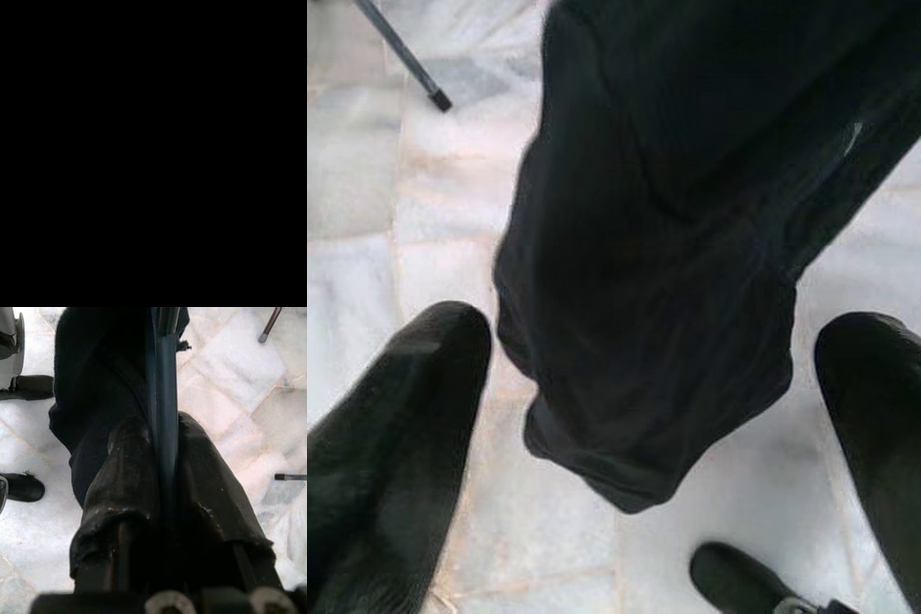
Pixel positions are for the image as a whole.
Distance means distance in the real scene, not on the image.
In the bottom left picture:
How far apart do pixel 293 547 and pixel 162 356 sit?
1026 mm

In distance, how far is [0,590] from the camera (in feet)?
2.211

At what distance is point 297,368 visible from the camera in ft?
3.189

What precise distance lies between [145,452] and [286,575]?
1.023 metres

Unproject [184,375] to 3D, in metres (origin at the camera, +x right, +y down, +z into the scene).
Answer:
(0.103, -0.284, 0.860)

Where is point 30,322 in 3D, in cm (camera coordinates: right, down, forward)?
(-35.8, -40.1, 73.9)

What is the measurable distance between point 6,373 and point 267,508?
2.810 ft

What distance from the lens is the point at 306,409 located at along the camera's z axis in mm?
966

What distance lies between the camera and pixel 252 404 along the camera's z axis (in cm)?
91.2

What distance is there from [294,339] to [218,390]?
15.82 inches

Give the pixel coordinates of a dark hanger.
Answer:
(164, 390)

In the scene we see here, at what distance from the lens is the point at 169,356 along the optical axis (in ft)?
0.220

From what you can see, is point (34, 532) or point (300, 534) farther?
point (300, 534)

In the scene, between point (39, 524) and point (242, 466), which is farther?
point (242, 466)

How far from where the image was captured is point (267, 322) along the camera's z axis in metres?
0.956

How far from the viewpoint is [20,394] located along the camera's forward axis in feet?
2.257

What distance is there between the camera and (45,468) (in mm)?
716

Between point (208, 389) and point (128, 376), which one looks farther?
point (208, 389)
